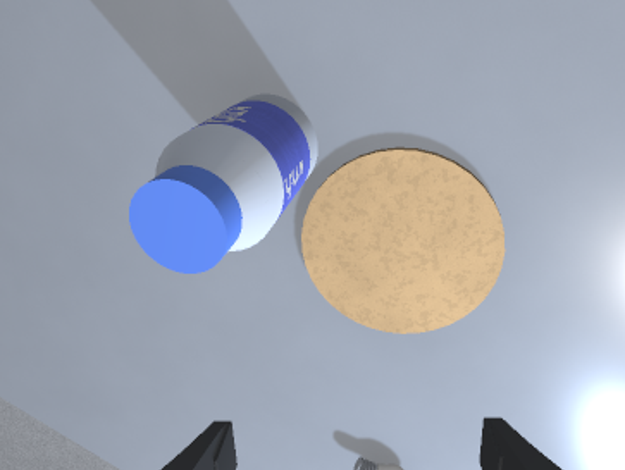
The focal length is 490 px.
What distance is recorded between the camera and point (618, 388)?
241 mm

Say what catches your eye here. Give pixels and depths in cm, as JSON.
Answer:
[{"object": "coaster", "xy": [403, 240], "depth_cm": 23.1}, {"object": "bottle", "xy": [224, 183], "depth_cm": 15.4}]

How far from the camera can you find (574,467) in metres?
0.27

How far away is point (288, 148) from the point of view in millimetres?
189

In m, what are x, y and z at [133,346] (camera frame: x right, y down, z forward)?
(-0.109, 0.070, 0.306)

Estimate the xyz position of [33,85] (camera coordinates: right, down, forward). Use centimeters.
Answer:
(-12.6, -6.6, 24.7)

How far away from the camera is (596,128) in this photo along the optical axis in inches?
7.70

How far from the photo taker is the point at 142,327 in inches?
11.72

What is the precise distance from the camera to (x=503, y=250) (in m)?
0.22

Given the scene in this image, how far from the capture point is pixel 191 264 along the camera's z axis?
6.07 inches

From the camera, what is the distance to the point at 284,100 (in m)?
0.22
